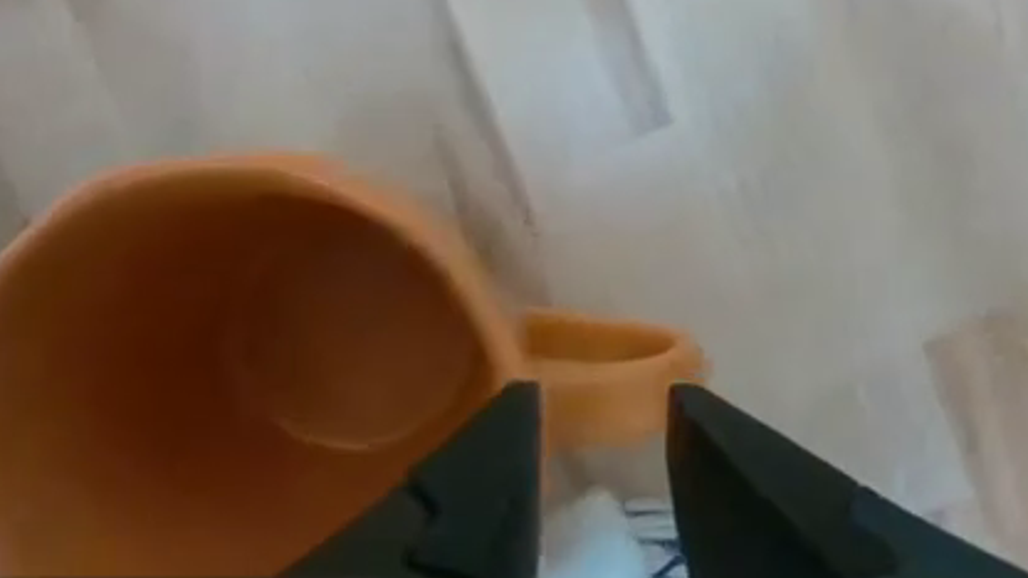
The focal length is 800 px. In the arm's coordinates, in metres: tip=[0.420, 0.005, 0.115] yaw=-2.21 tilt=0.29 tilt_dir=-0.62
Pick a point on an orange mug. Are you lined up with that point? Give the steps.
Orange mug: pixel (218, 369)
Going straight down, the gripper lands at: (598, 388)
Error right in the image ~ -0.087 m
Error up in the image ~ -0.006 m, after correcting for the viewing angle (in raw pixels, the point is above the landing spot)
Image right, in the arm's axes = (cos(yaw), sin(yaw)) = (cos(-2.21), sin(-2.21)) = (-0.597, -0.803)
Image up, in the arm's axes = (-sin(yaw), cos(yaw)) = (0.803, -0.597)
Move = error right * image right + error up * image up = -0.087 * (-0.597, -0.803) + (-0.006) * (0.803, -0.597) = (0.047, 0.073) m
New position = tip + move = (0.420, 0.005) + (0.047, 0.073) = (0.467, 0.078) m
Length of the move = sqrt(0.047**2 + 0.073**2) = 0.087 m
Lined up (within 0.02 m)? 0.087 >= 0.02, so no
